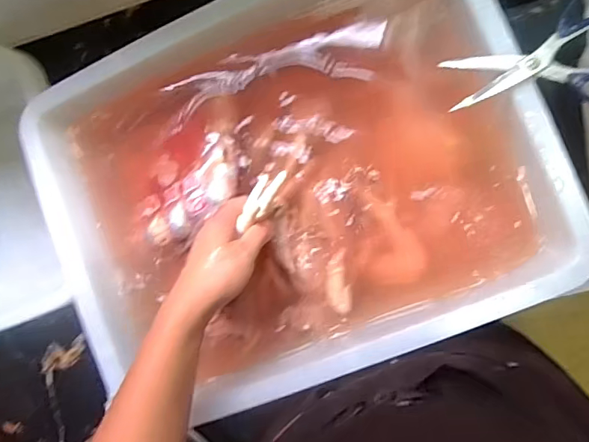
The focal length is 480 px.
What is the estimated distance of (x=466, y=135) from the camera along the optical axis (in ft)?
1.630

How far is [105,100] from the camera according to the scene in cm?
52.6

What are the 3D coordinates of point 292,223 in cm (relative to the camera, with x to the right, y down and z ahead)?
(-0.2, 0.2, 53.9)

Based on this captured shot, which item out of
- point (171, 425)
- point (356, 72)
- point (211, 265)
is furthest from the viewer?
point (356, 72)

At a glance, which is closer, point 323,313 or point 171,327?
point 171,327

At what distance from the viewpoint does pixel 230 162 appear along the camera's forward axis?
526 mm

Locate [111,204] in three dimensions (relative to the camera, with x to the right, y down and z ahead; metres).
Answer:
(-0.208, -0.020, 0.553)

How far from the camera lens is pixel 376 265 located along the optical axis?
0.539 m

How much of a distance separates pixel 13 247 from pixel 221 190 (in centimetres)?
33.7

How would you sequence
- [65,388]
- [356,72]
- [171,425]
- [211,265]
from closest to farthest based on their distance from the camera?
[171,425]
[211,265]
[356,72]
[65,388]

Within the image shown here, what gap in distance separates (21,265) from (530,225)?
24.73 inches

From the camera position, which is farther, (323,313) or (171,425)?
(323,313)

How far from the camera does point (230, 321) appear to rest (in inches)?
21.45

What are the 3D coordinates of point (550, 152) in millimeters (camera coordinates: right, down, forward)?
(232, -62, 428)

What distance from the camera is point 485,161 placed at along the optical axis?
49.4cm

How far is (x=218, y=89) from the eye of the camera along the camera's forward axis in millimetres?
523

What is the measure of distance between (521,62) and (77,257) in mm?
469

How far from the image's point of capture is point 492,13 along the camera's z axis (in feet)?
1.397

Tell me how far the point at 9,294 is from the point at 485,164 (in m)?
0.601

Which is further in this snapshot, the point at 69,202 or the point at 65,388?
the point at 65,388

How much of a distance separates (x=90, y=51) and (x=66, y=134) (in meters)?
0.184

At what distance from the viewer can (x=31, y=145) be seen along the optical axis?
49.6 centimetres

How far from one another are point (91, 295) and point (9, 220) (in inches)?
9.48
